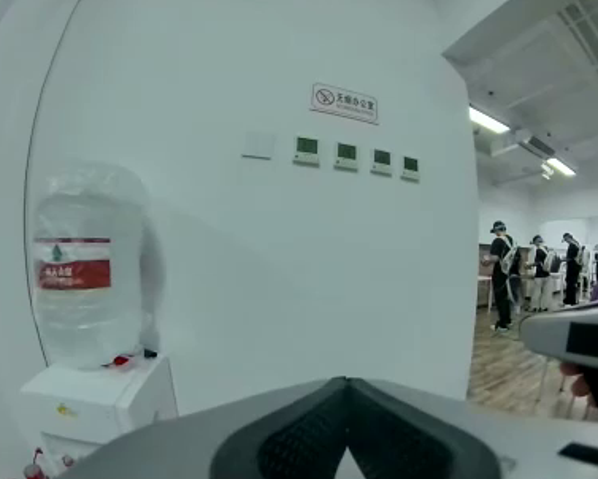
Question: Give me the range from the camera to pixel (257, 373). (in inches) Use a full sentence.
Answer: Relative to the camera, pixel (257, 373) sits at a depth of 27.3 inches.

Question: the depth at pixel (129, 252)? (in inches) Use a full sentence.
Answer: Relative to the camera, pixel (129, 252) sits at a depth of 20.5 inches.

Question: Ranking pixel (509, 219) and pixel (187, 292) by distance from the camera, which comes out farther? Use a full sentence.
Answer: Between pixel (187, 292) and pixel (509, 219), the one that lies farther from the camera is pixel (509, 219).

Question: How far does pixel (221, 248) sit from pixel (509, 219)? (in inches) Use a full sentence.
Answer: A straight line from pixel (509, 219) to pixel (221, 248) would be 244.9 inches long.

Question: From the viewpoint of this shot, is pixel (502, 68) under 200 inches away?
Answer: Yes

